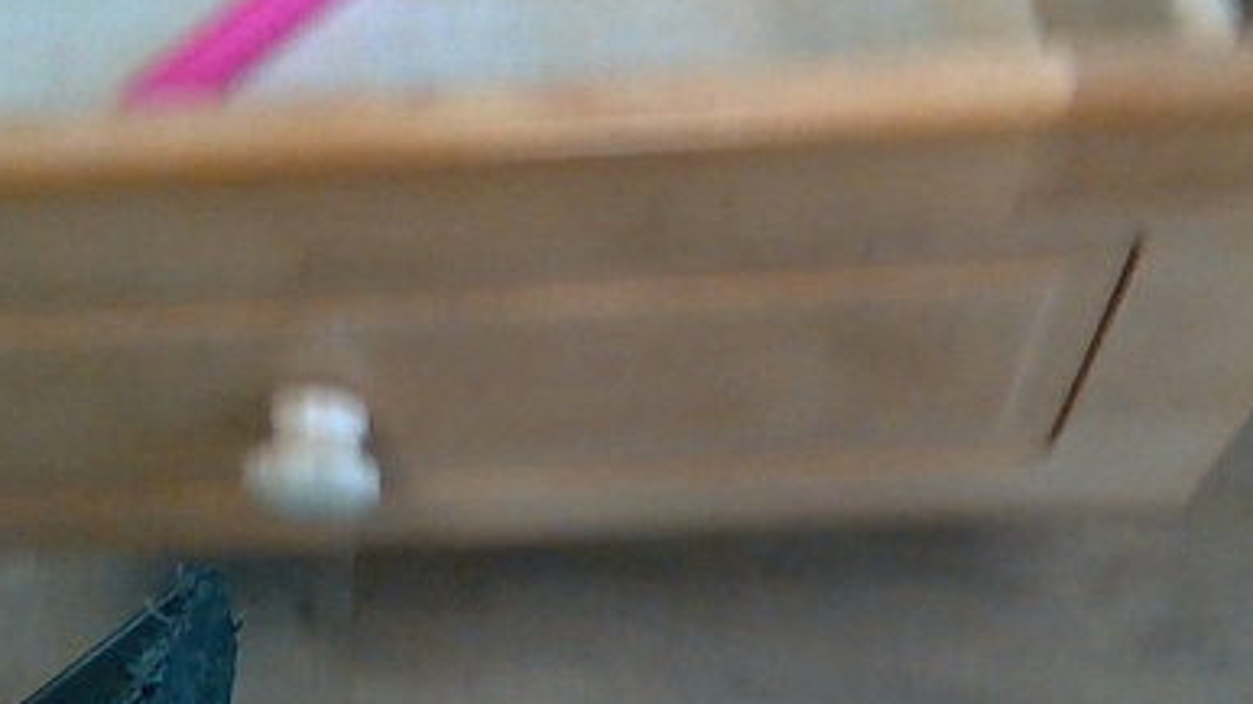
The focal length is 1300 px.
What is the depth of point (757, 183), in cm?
19.9
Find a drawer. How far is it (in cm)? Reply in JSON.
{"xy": [994, 193], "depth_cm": 20.3}
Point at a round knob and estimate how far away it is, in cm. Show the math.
Position in the image: (316, 475)
Edges: (311, 387), (311, 520)
Size in the image = 520 - 387 = 133 px
Physical size ≈ 2.5 cm
Depth = focal length · physical size / size in the image = 1300 · 2.5 / 133 = 24.4 cm
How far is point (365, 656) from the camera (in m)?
0.592
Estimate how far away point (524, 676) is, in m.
0.584
